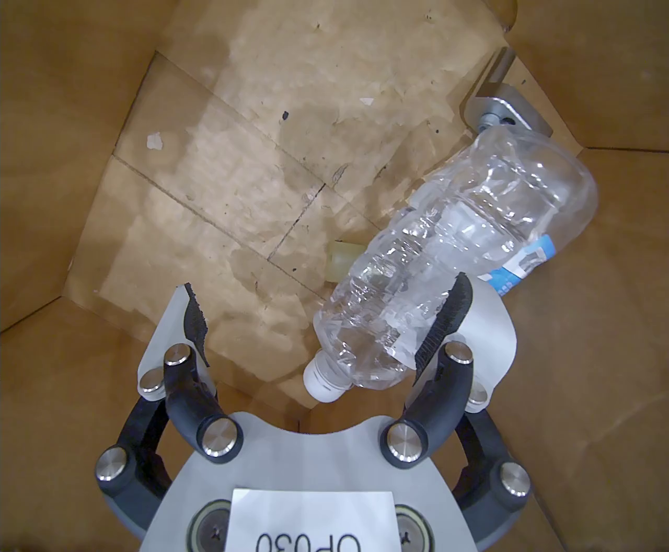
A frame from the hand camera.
Estimate how far from the lens the metal bracket at (501, 109) is.
114 millimeters
Estimate how far from the lens the small pale block at (336, 260) is.
160 millimeters
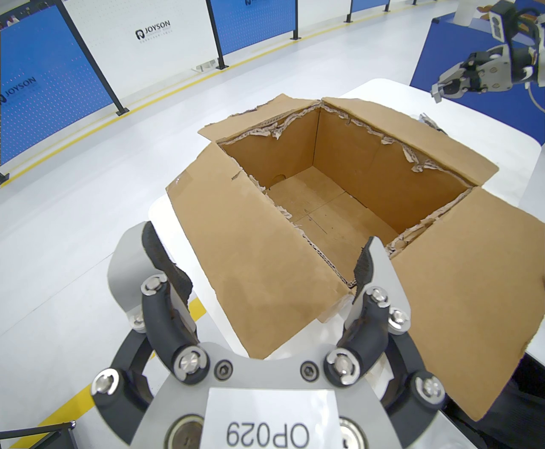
Estimate how far from the lens the box at (345, 140) is.
398 millimeters
Estimate how far from the lens point (73, 74) is.
1766 millimeters
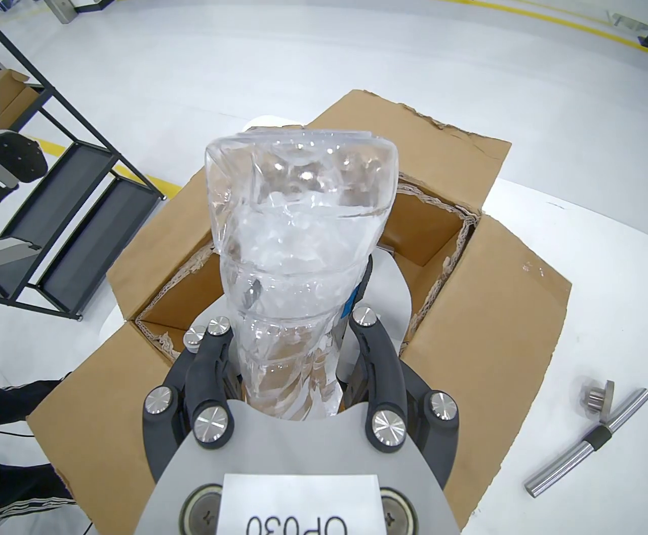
Estimate how far from the lens the dark shelf rack at (65, 212) is.
951 millimeters
Estimate how far from the lens point (86, 332) is.
1173 millimeters
